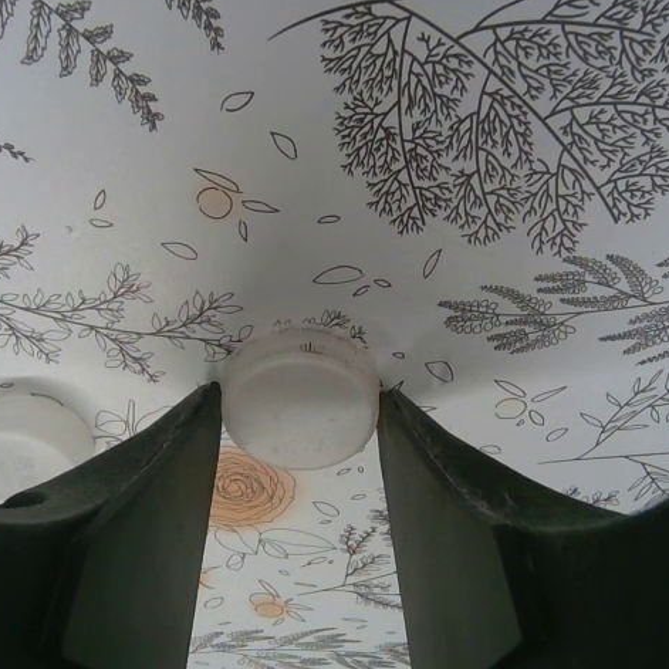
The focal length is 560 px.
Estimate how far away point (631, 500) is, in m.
0.170
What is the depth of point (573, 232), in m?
0.120
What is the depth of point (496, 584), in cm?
5.8
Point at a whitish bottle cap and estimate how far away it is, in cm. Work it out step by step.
Position in the image: (300, 399)
Opposite edges: (223, 397), (378, 397)
Span in pixels = 378 - 223 = 155 px
Actual span ≈ 3.8 cm
Distance = focal length × actual span / span in pixels = 560 × 3.8 / 155 = 13.7 cm
